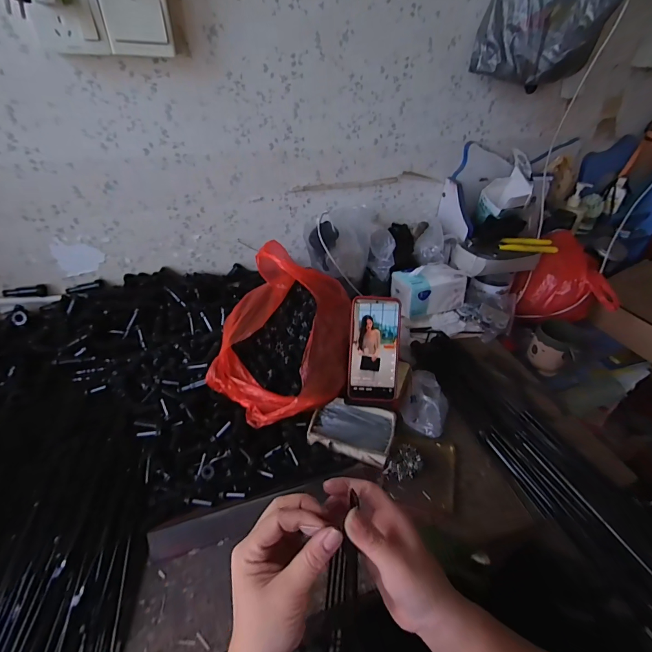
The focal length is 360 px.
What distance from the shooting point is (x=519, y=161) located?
0.842 m

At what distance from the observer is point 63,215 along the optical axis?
691 mm

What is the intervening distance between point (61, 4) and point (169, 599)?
0.760 metres

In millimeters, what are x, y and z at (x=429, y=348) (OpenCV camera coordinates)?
(215, 46, 736)

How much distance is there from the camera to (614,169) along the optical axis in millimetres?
1016

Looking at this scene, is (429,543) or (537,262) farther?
(537,262)

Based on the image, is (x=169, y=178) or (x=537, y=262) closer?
(x=169, y=178)

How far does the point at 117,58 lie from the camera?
57.6 cm

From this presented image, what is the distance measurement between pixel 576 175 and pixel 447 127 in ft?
1.593

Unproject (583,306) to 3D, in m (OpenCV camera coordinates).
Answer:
(0.609, -0.046, 0.828)

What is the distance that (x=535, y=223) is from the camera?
34.30 inches

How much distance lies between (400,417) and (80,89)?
0.722 m

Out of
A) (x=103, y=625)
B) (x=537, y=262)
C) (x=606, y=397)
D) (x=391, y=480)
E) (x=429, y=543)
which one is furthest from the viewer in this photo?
(x=606, y=397)

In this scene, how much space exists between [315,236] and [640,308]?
0.842m

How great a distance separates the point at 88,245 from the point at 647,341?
1.225 meters

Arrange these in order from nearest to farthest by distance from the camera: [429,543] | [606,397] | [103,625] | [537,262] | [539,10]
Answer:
[103,625]
[429,543]
[539,10]
[537,262]
[606,397]

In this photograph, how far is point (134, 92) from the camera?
23.89 inches

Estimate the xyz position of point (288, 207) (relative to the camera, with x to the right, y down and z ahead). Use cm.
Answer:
(-8.1, -26.1, 80.9)

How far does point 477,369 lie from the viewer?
700 millimetres

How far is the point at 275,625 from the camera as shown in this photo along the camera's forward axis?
0.262 m

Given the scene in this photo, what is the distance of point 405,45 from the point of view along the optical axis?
681 mm

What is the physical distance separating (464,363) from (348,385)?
26.5 cm

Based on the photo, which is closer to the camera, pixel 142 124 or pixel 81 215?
pixel 142 124
